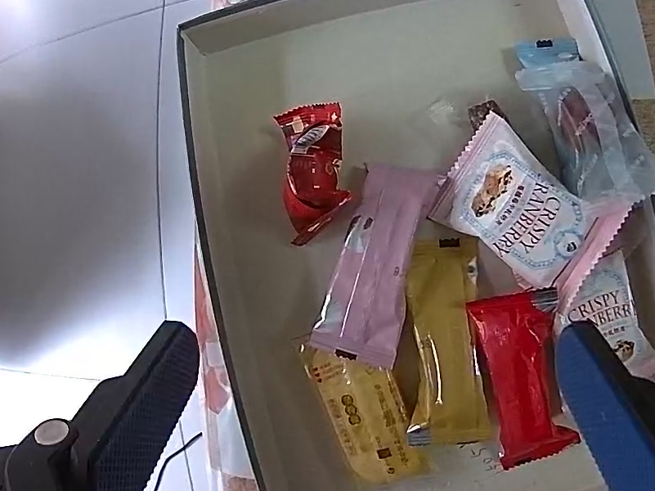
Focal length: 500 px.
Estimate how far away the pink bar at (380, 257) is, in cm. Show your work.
Real span ≈ 8.8 cm
Edges: (350, 354), (409, 167)
Apparent span = √((409 - 350)² + (354 - 167)²) = 196 px
Distance from the camera = focal length × real span / apparent span = 500 × 8.8 / 196 = 22.4 cm
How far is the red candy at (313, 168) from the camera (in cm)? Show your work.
Real span ≈ 5.6 cm
Edges: (305, 105), (321, 230)
Apparent span = √((321 - 305)² + (230 - 105)²) = 126 px
Distance from the camera = focal length × real span / apparent span = 500 × 5.6 / 126 = 22.2 cm
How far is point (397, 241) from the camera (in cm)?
21.6
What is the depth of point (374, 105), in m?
0.248
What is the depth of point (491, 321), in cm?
20.7
